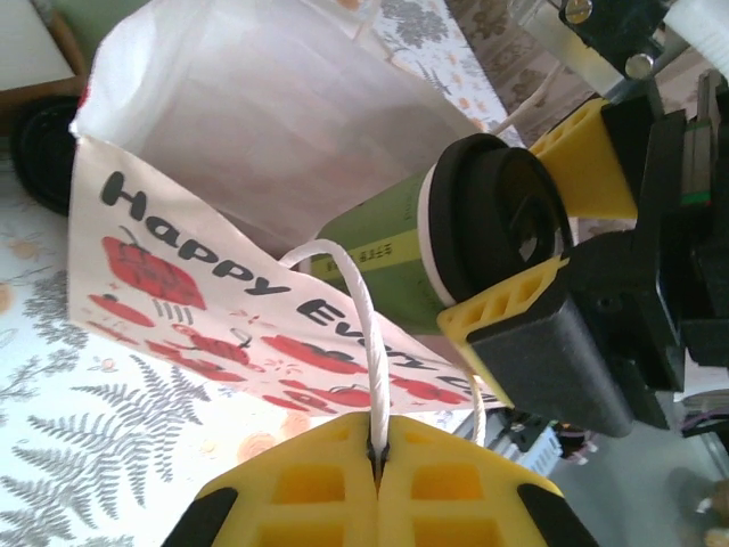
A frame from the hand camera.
[request] Where along the depth axis is the takeout coffee at (382, 254), counting from the camera?
[reply] It's 7.1 in away.
[request] Pick the nearer of the paper bag at (229, 171) and the point at (584, 408).
[reply] The nearer one is the point at (584, 408).
[request] How far apart are the paper bag at (229, 171) and the takeout coffee at (382, 254) in real space, point to point?
[reply] Somewhere around 6.7 in.
[request] Pick the nearer of the point at (608, 146) and the point at (251, 422).
[reply] The point at (608, 146) is closest.
[request] Please estimate how far the point at (385, 101) lies from the point at (599, 353).
[reply] The distance is about 6.4 in.
[request] How far does the point at (385, 101) lie from the point of view of this shot?
[reply] It's roughly 8.9 in from the lens.
[request] Quick sanity check: the point at (230, 354) more than 25 in out from the camera? Return a boolean.
[reply] false
[request] Let me check the distance from the point at (251, 422) to the point at (417, 202).
[reply] I get 11.2 in.
